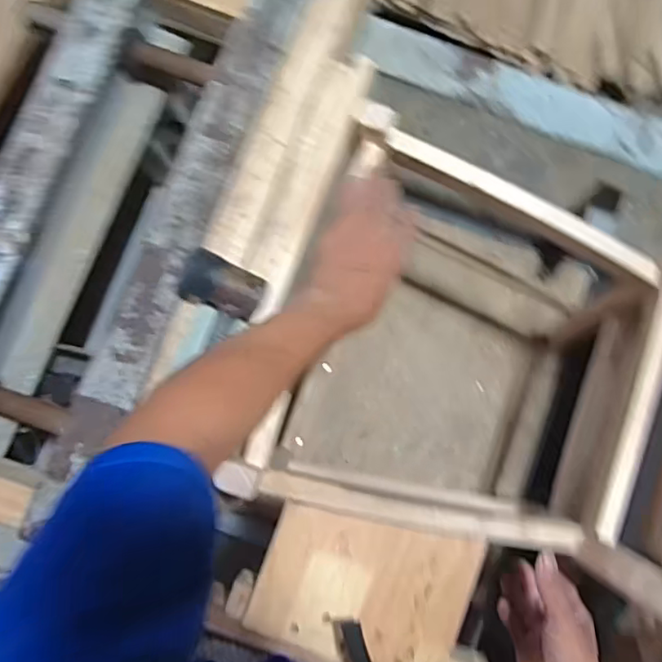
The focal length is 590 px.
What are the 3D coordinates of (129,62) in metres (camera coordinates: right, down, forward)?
(-0.236, -0.318, 0.728)

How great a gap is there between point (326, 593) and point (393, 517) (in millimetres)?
106

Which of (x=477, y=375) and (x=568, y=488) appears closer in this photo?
(x=568, y=488)

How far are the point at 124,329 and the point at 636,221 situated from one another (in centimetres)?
137.3

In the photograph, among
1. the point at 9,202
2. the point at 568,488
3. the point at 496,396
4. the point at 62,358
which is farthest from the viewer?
the point at 496,396

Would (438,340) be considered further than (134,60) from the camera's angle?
Yes

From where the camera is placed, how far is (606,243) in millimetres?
673

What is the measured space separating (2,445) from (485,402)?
853 millimetres

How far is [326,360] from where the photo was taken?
4.052 ft

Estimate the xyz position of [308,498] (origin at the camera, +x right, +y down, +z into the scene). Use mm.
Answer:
(-21, 183, 636)

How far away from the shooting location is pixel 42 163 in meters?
0.687

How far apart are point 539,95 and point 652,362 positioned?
42.1 cm

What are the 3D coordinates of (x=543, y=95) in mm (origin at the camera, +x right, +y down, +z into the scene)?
(307, -336, 822)

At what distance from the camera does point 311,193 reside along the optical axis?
66.5cm

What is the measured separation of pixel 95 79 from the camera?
2.265 feet

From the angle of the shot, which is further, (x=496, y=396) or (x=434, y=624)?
(x=496, y=396)

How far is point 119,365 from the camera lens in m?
0.652

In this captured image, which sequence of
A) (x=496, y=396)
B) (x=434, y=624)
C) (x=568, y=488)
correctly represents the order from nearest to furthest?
1. (x=434, y=624)
2. (x=568, y=488)
3. (x=496, y=396)

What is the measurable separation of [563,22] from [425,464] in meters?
1.126

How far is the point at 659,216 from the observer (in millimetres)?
1482

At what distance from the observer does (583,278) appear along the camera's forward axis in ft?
3.992

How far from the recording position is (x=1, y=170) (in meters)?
0.679

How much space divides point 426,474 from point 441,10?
1114 millimetres
